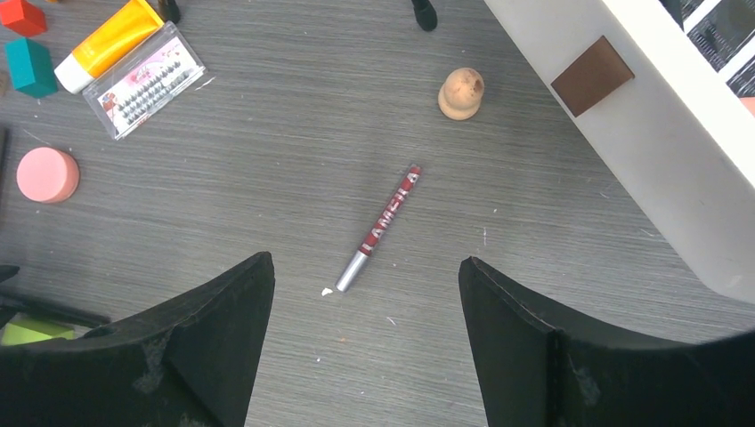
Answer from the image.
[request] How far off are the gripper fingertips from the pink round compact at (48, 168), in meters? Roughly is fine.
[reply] The distance separating the pink round compact at (48, 168) from the fingertips is 0.40 m.
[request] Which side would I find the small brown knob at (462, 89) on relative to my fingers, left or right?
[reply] In the photo, the small brown knob at (462, 89) is found to the right of the gripper.
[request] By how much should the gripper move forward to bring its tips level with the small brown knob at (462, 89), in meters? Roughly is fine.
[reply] Moving straight along its axis, the tool tip reaches the level of the small brown knob at (462, 89) after 0.19 m.
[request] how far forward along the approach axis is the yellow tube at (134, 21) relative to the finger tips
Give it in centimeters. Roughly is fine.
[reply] Along the gripper's pointing direction, the yellow tube at (134, 21) lies ahead of the fingertips by 32 cm.
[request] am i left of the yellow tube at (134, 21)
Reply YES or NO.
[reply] NO
